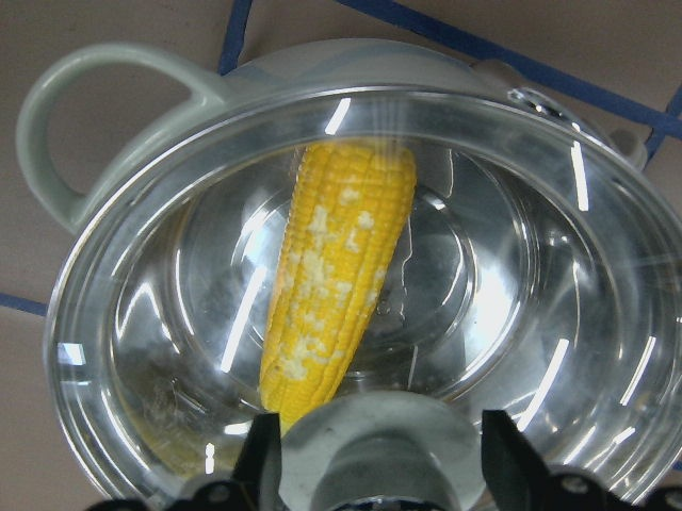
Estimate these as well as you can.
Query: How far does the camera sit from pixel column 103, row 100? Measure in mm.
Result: Approximately 261 mm.
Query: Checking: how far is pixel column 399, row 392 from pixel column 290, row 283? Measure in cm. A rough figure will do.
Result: Close to 9 cm.
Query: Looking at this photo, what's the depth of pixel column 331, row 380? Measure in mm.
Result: Roughly 242 mm.
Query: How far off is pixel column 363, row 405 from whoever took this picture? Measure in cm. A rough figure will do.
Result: 15 cm from the camera.
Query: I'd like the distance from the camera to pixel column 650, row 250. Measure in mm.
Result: I'd estimate 177 mm.
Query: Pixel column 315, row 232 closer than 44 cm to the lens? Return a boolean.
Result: true
